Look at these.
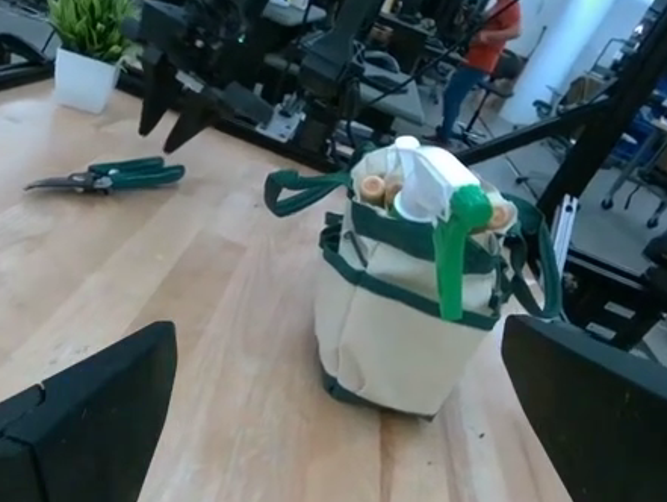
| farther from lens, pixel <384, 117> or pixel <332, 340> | pixel <384, 117> |
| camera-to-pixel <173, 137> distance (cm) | 48.6 |
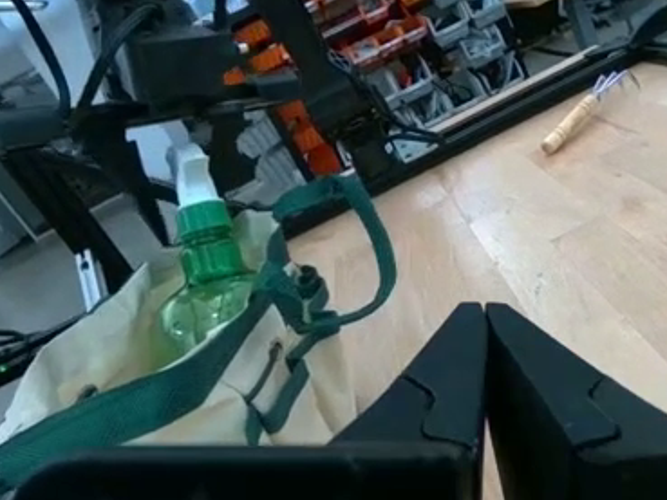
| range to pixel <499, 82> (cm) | 248.4 |
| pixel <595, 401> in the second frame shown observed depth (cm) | 6.2 |
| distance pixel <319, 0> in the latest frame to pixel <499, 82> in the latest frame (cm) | 85.1 |
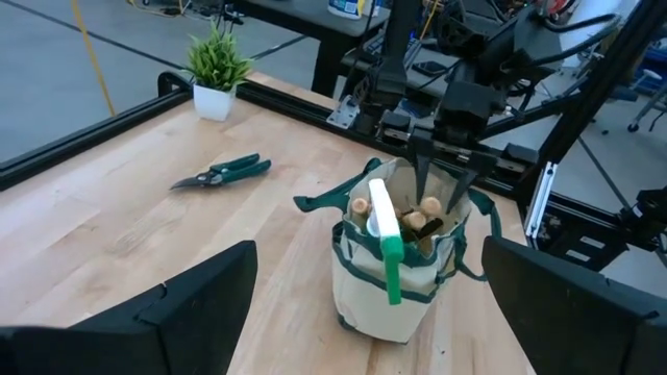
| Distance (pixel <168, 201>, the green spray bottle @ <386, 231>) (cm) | 35.9 |
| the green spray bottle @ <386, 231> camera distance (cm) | 24.7 |
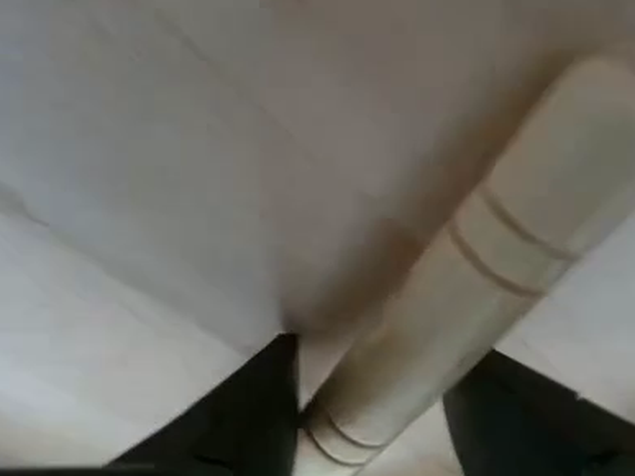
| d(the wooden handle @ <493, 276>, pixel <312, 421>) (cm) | 4.9 |
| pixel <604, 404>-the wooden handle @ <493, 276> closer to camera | wooden handle @ <493, 276> |
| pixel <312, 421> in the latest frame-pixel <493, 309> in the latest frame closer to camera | pixel <493, 309> in the latest frame |
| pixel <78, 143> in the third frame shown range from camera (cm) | 50.4 |
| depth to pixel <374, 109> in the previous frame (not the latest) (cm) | 72.8 |
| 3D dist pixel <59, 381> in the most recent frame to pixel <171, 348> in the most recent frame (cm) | 3.7 |
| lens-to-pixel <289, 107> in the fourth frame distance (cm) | 7.5 |
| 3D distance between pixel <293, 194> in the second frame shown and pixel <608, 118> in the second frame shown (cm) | 42.5 |
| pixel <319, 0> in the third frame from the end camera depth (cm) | 238.2 |
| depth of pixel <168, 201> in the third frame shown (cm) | 47.7 |
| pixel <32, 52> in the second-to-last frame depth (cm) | 265.2 |
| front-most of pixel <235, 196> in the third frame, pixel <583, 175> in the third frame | pixel <235, 196> in the third frame |
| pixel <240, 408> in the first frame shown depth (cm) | 31.3 |
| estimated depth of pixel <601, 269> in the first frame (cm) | 80.1 |
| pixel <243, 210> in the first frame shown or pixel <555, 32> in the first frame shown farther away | pixel <555, 32> in the first frame shown |
